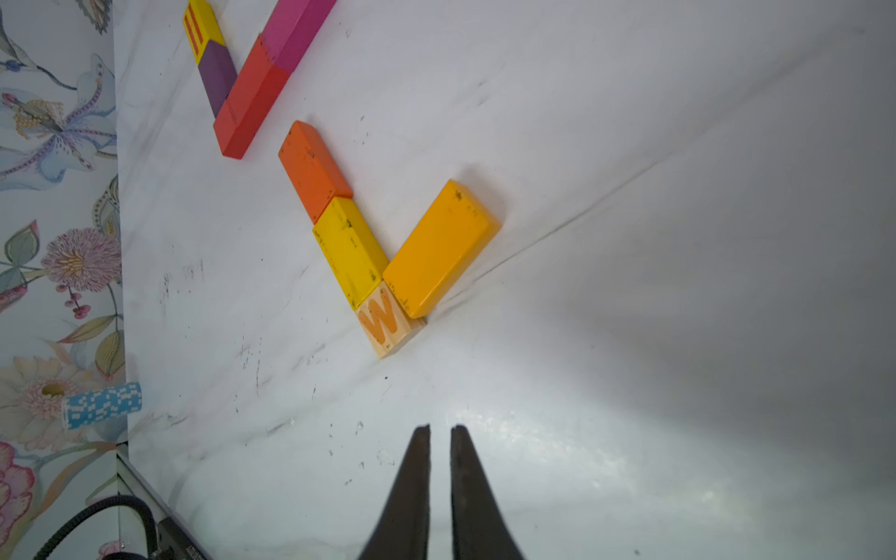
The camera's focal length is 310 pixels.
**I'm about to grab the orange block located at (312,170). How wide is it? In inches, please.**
~1.2 inches

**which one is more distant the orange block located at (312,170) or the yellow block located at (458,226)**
The orange block

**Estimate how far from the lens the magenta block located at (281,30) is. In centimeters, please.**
~20.4 centimeters

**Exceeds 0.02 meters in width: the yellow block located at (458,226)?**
Yes

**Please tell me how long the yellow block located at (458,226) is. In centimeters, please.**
~6.1 centimeters

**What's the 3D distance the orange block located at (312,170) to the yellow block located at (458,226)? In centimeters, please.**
~10.7 centimeters

